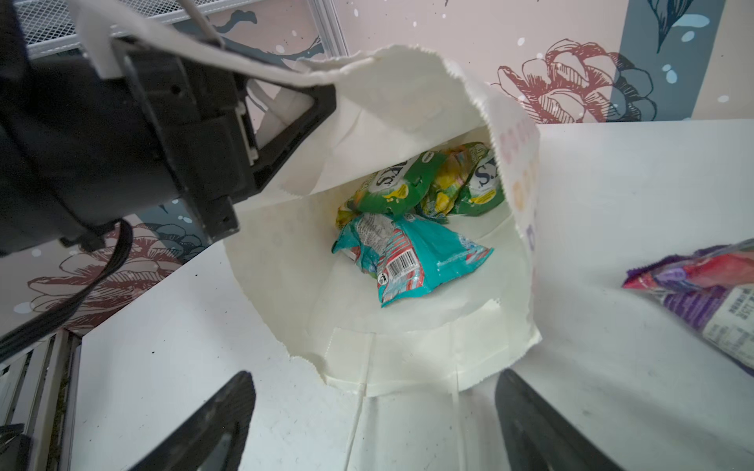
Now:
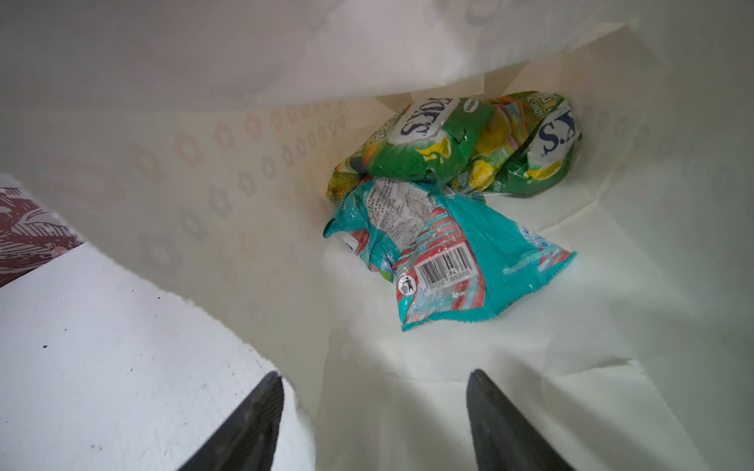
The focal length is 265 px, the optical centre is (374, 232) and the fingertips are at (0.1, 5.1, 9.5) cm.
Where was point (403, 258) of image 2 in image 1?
[380, 262]
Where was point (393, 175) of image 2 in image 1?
[371, 211]
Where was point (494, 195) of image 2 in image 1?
[456, 215]
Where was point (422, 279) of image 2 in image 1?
[390, 273]
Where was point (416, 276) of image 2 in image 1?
[387, 272]
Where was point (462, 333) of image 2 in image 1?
[416, 305]
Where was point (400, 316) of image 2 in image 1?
[379, 298]
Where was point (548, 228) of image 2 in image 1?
[486, 235]
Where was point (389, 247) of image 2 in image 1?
[375, 256]
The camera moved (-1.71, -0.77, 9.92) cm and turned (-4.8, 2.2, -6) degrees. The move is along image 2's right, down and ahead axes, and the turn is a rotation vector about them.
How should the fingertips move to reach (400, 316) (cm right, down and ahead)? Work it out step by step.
In image 1: (379, 298)
Lens distortion: small
Without the rotation = (379, 298) rotated by (4.8, -2.2, 6) degrees = (363, 275)
Disparity in y = 275 - 316 = -41 px
Pixels from centre = 275 - 232 = 43 px
Depth = (focal length · move down - pixels from centre · move ahead) / disparity = (265 · (-0.77) - 43 · 9.92) / (-41) = (-204.05 - 426.56) / (-41) = -630.61 / (-41) = 15.4 cm
Right of the camera ≈ 1.5 cm
Down from the camera ≈ 4.5 cm
From the fingertips = (right, down, depth) - fingertips = (1.5, 4.5, 15.4) - (0.1, 5.1, 9.5) = (1.4, -0.6, 5.9) cm
Would the fingertips close on that exact spot? no
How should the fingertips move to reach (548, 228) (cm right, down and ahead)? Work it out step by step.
In image 1: (486, 235)
Lens distortion: small
Without the rotation = (486, 235) rotated by (4.8, -2.2, 6) degrees = (475, 224)
Disparity in x = 475 - 548 = -73 px
Pixels from centre = 475 - 374 = 101 px
Depth = (focal length · move right - pixels from centre · move ahead) / disparity = (265 · (-1.71) - 101 · 9.92) / (-73) = (-453.15 - 1001.92) / (-73) = -1455.07 / (-73) = 19.9 cm
Right of the camera = (x - centre x) · depth / focal length = (548 - 374) · 19.9 / 265 = 13.1 cm
Down from the camera = (y - centre y) · depth / focal length = (228 - 232) · 19.9 / 265 = -0.3 cm
From the fingertips = (right, down, depth) - fingertips = (13.1, -0.3, 19.9) - (0.1, 5.1, 9.5) = (13.0, -5.4, 10.4) cm
Would the fingertips close on that exact spot? no
